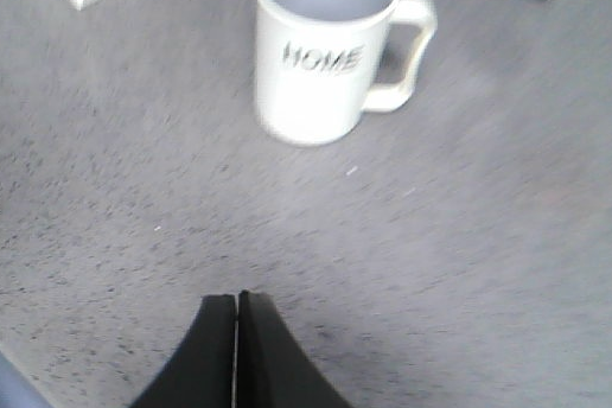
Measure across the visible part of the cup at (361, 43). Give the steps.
Actual size: about 11.3 cm
Opposite edges: (257, 42), (427, 44)
Apparent size = sqrt((427 - 257)^2 + (44 - 42)^2) = 170 px
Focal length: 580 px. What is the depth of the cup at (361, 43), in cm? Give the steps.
Distance = focal length * actual size / apparent size = 580 * 11.3 / 170 = 38.6 cm
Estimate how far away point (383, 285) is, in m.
0.336
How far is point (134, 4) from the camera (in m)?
0.490
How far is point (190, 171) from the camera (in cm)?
38.6
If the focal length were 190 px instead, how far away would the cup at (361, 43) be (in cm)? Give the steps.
Distance = focal length * actual size / apparent size = 190 * 11.3 / 170 = 12.6 cm
